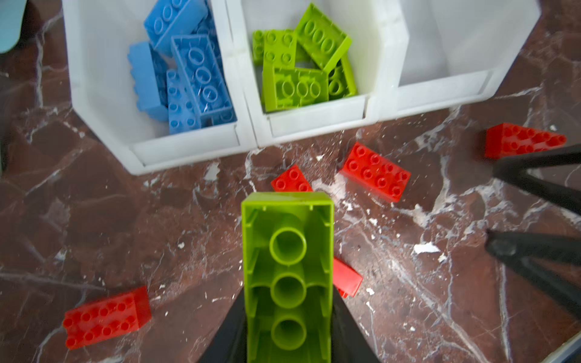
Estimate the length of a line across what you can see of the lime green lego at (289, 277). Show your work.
Physical size ≈ 3.1 cm
Edges: (244, 277), (332, 277)
Size in the image = 332 − 244 = 88 px
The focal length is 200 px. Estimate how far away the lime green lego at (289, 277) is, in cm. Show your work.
Distance from the camera = focal length × physical size ÷ size in the image = 200 × 3.1 ÷ 88 = 7.0 cm
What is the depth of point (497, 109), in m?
0.235
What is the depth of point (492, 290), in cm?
21.5
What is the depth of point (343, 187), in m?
0.222
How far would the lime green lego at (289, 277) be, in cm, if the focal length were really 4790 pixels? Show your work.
Distance from the camera = focal length × physical size ÷ size in the image = 4790 × 3.1 ÷ 88 = 168.7 cm
